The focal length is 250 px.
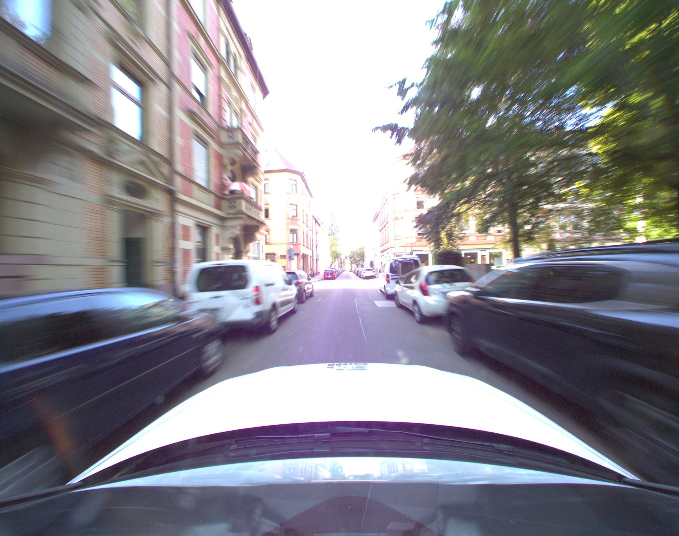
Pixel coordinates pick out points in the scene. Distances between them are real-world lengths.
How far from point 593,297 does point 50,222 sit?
29.2 feet

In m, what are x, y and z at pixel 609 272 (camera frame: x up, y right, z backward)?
(-0.05, 2.25, -2.16)

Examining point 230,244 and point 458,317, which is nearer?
point 458,317

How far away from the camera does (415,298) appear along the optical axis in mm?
6887

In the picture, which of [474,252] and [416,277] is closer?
[416,277]

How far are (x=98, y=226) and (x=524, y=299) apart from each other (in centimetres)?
916

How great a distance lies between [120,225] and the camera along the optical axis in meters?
7.00

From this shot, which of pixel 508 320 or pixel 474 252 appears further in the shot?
pixel 474 252

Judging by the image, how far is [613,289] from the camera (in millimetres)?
2094

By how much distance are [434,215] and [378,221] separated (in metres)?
34.3

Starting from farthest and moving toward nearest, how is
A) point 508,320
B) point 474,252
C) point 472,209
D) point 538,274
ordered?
1. point 474,252
2. point 472,209
3. point 508,320
4. point 538,274

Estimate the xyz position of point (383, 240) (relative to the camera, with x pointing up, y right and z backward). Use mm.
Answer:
(4075, 6210, -40360)

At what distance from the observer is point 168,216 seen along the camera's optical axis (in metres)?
9.00

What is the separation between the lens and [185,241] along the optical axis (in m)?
9.81

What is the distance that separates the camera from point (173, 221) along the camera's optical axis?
917 cm

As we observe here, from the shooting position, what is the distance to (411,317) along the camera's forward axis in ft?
25.1

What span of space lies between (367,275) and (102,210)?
29.2 metres

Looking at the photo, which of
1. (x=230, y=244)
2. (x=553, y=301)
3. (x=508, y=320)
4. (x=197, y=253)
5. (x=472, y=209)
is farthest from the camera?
(x=472, y=209)

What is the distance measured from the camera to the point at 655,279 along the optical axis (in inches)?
72.9

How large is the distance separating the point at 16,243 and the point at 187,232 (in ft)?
17.3

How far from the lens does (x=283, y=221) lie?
3305 cm

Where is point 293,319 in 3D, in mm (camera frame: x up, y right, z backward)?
(-1558, -1492, -7526)

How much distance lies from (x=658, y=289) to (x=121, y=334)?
430 centimetres
